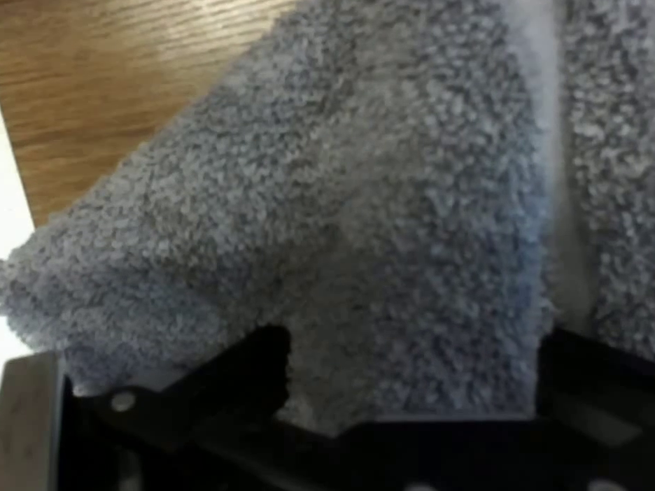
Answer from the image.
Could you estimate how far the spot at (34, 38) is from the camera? 12.7 centimeters
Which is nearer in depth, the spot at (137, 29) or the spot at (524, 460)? the spot at (524, 460)
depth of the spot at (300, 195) 11.9 centimeters
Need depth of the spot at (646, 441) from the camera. 8.0 centimeters
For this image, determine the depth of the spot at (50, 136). 13.2 centimeters
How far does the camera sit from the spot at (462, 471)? 7.9 centimeters
